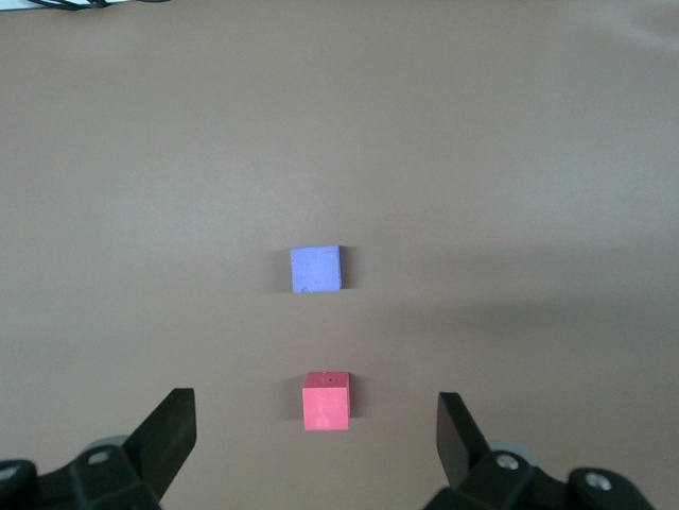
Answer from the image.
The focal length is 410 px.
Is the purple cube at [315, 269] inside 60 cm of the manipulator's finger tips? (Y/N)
Y.
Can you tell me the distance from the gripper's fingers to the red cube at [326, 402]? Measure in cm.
40.4 cm.
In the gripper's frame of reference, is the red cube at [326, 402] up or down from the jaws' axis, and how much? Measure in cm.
16.1 cm down.
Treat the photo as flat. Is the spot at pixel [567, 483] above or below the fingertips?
Below.
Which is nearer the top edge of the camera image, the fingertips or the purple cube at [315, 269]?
The purple cube at [315, 269].
